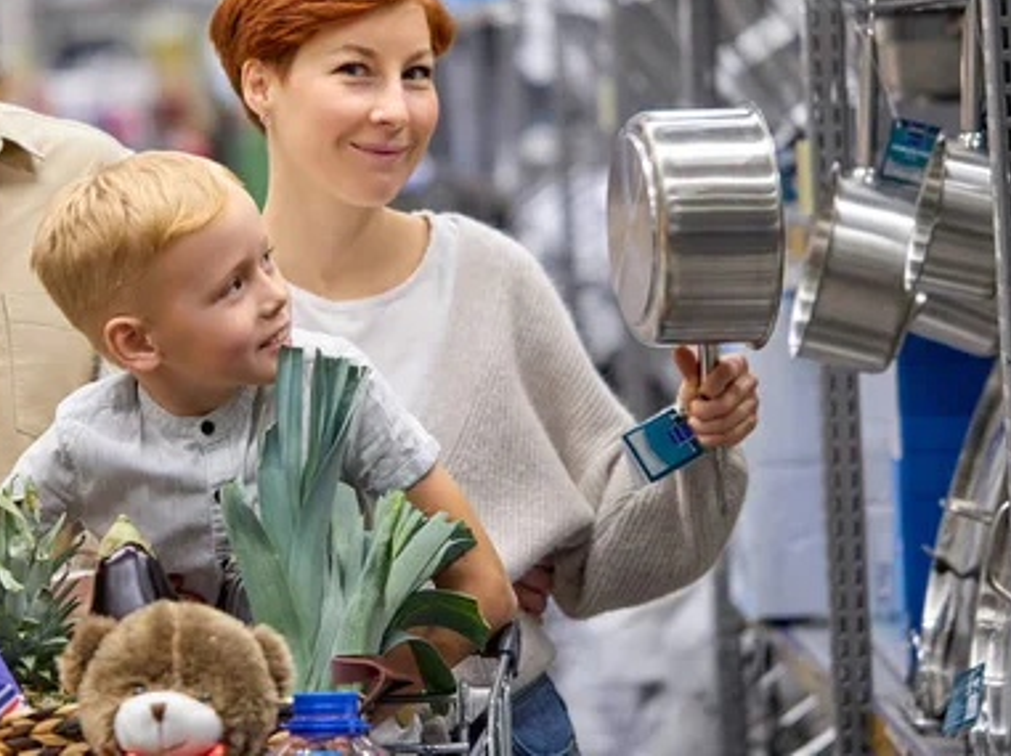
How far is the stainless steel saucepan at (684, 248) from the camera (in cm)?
241.2
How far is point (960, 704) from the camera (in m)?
2.81
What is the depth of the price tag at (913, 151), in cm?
290.0
